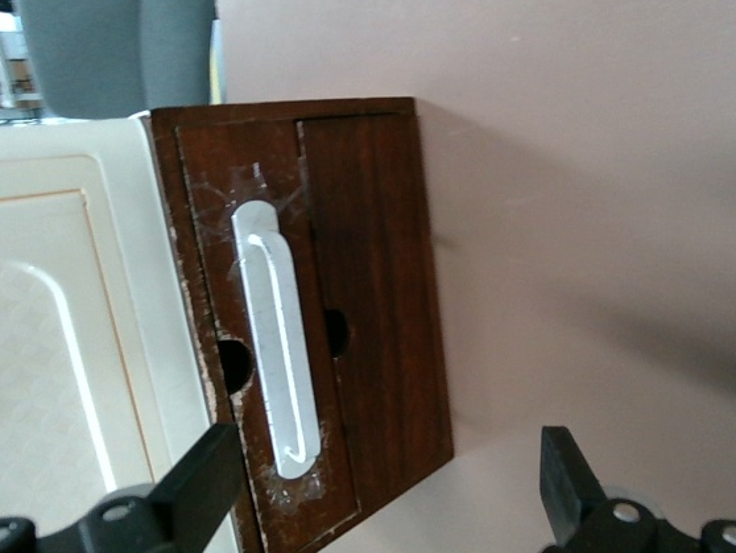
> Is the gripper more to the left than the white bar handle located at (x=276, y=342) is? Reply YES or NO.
NO
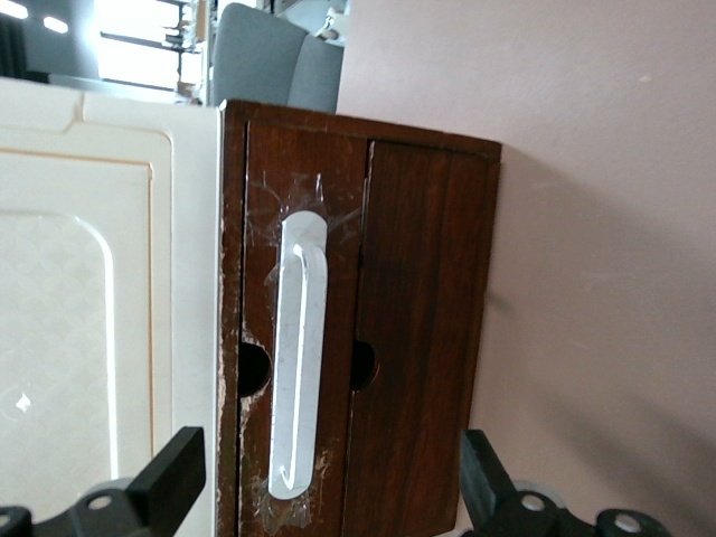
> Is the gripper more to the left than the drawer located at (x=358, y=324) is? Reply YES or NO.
YES
